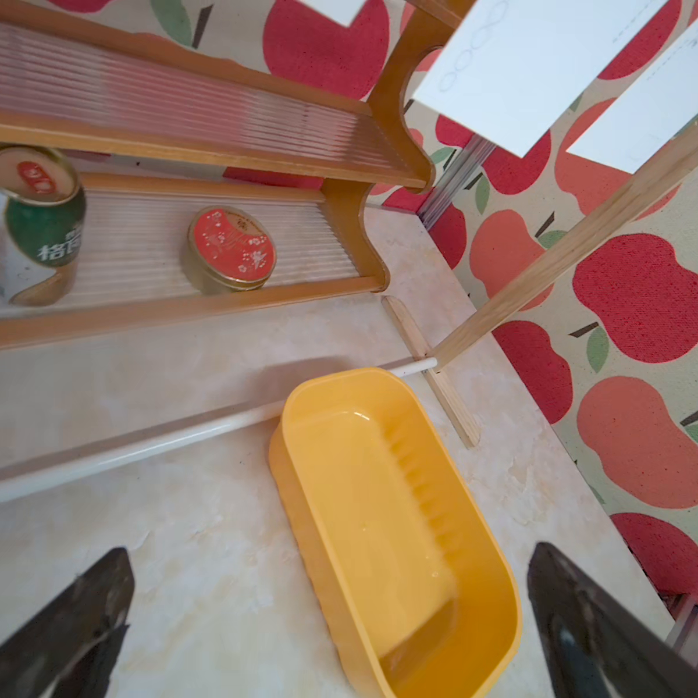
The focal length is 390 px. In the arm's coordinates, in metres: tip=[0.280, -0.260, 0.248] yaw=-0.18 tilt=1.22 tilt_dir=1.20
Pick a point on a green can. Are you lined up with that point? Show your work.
Green can: at (24, 182)
Going straight down, the gripper lands at: (158, 646)
Error right in the picture ≈ -0.160 m
Error up in the picture ≈ 0.212 m
Picture right, in the arm's axes = (cos(yaw), sin(yaw)) = (cos(-0.18), sin(-0.18)) = (0.984, -0.179)
Picture up, in the arm's axes = (-sin(yaw), cos(yaw)) = (0.179, 0.984)
Move = error right * picture right + error up * picture up = -0.160 * (0.984, -0.179) + 0.212 * (0.179, 0.984) = (-0.119, 0.237) m
Goal = tip + move = (0.280, -0.260) + (-0.119, 0.237) = (0.161, -0.023) m
Length of the move = sqrt((-0.119)^2 + 0.237^2) = 0.265 m
Lined up (within 0.02 m)? 0.265 >= 0.02, so no
